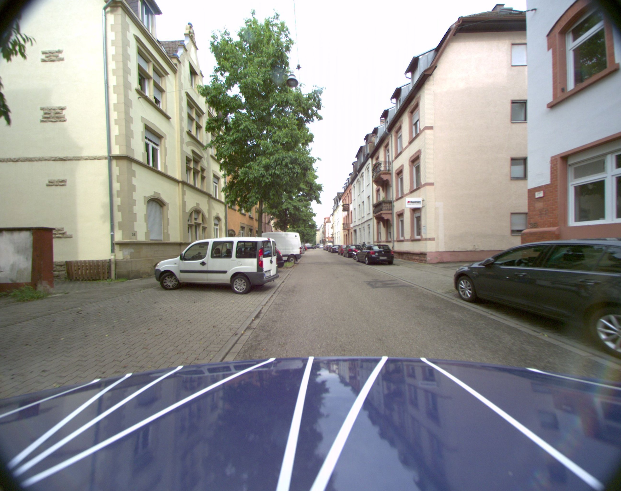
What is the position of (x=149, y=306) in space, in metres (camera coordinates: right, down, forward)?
(-4.40, 1.60, 5.91)

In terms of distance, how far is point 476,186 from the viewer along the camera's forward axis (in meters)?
13.1

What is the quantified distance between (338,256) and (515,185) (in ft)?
59.0

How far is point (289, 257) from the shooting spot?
18.2 metres

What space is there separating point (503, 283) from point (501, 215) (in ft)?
40.2

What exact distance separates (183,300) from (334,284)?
532 cm

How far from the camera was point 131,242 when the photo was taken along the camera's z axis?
961 cm

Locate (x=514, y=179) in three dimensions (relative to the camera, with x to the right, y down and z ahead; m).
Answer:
(12.26, -4.09, 13.15)

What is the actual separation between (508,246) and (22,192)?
80.8 ft

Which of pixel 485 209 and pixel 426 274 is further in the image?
pixel 485 209

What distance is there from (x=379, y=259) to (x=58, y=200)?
638 inches

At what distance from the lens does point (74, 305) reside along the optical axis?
5.97 meters

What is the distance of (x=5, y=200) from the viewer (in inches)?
367

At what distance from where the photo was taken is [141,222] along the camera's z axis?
10147 millimetres

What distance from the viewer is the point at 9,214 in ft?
30.7

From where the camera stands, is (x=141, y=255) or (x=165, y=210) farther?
(x=165, y=210)

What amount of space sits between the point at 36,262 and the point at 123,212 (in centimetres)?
369

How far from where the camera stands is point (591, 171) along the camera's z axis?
5.60 metres

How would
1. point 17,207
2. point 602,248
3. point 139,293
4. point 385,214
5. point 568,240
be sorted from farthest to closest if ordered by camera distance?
point 385,214, point 17,207, point 139,293, point 568,240, point 602,248

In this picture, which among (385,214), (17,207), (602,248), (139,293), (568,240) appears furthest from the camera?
(385,214)

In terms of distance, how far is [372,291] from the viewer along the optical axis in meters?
7.32

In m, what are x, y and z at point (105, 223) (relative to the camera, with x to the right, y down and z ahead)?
(-8.89, -1.04, 9.38)

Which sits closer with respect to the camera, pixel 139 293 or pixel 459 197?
pixel 139 293
